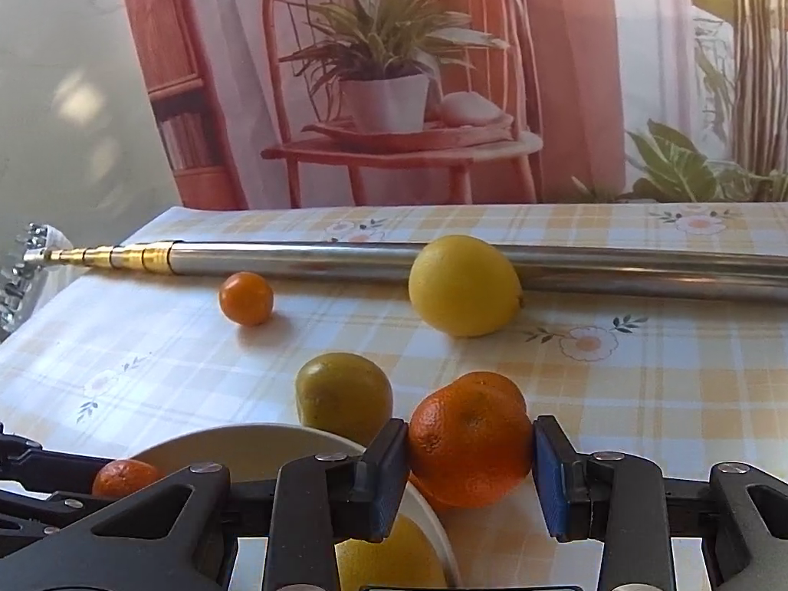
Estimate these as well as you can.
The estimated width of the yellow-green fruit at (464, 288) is 60 millimetres.
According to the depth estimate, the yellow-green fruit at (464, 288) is 298 millimetres from the camera.
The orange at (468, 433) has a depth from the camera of 125 millimetres.
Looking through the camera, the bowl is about 238 millimetres away.
